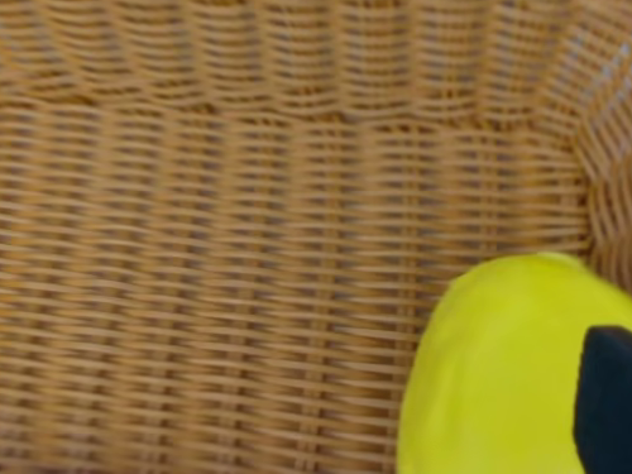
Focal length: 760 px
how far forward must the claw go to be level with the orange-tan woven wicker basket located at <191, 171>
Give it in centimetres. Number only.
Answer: 15.1
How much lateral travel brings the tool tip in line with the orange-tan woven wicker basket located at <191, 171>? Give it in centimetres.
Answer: left: 2.6
